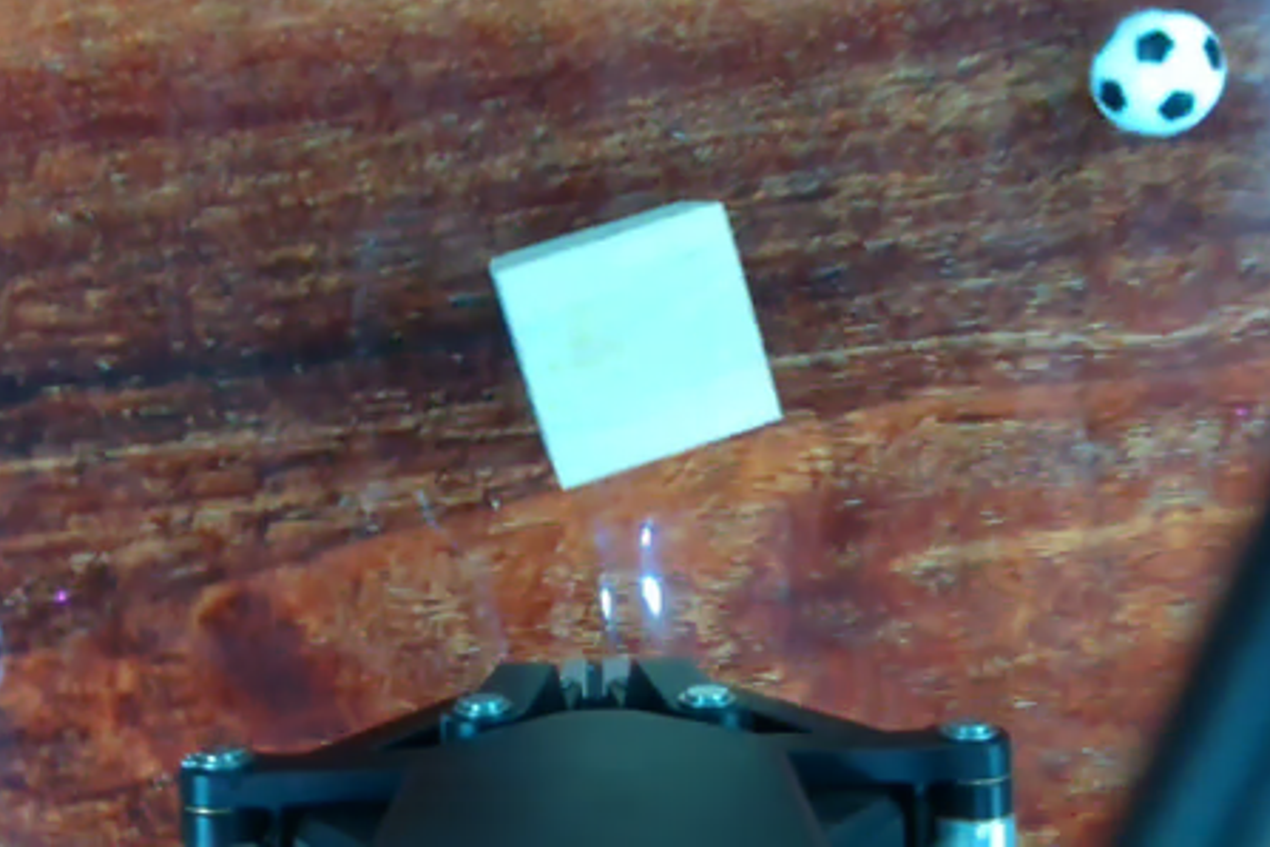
<question>Let's figure out how wide the ball is.
A) 34 mm
B) 73 mm</question>
<answer>A) 34 mm</answer>
<question>What is the depth value of the ball?
A) 606 mm
B) 366 mm
C) 221 mm</question>
<answer>B) 366 mm</answer>
